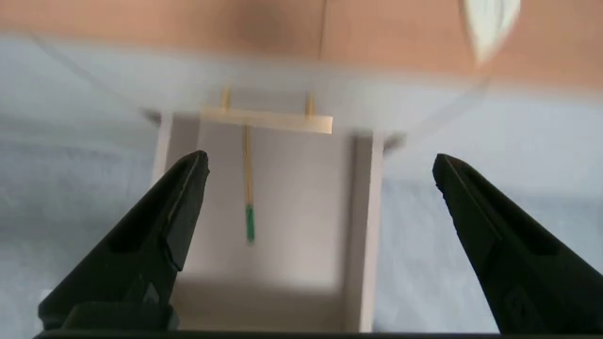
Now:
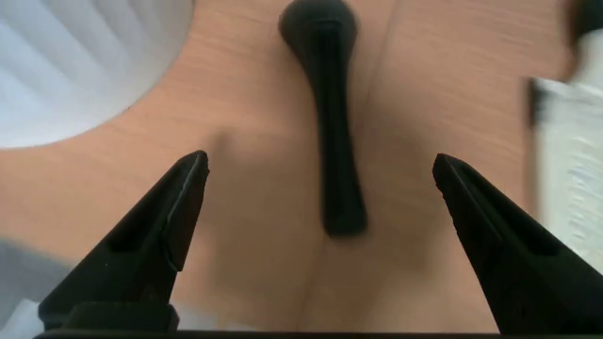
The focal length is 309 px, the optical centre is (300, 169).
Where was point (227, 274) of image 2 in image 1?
[259, 57]
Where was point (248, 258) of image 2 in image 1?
[271, 44]
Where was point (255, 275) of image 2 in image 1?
[279, 54]
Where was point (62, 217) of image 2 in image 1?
[128, 43]
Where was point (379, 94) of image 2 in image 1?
out of view
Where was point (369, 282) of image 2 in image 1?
[357, 44]
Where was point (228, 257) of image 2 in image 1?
[257, 46]
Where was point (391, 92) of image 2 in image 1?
out of view
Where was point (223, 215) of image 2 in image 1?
[245, 19]
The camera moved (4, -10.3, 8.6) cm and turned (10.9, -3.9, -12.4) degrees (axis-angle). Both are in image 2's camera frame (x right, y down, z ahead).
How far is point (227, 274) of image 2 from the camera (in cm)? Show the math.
Same point in image 1: (259, 57)
Lens distortion: small
Without the rotation = (259, 57) rotated by (-10.9, 3.9, 12.4) degrees = (299, 116)
Disparity in y = 116 - 274 = -158 px
Pixels from centre = 116 - 169 = -53 px
Depth = (focal length × move down - pixels from centre × move ahead) / disparity = (309 × (-10.3) - (-53) × 8.6) / (-158) = (-3182.7 - (-455.8)) / (-158) = -2726.9 / (-158) = 17.3 cm
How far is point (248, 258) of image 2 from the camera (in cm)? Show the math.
Same point in image 1: (271, 44)
Lens distortion: small
Without the rotation = (271, 44) rotated by (-10.9, 3.9, 12.4) degrees = (313, 107)
Disparity in y = 107 - 258 = -151 px
Pixels from centre = 107 - 169 = -62 px
Depth = (focal length × move down - pixels from centre × move ahead) / disparity = (309 × (-10.3) - (-62) × 8.6) / (-151) = (-3182.7 - (-533.2)) / (-151) = -2649.5 / (-151) = 17.5 cm
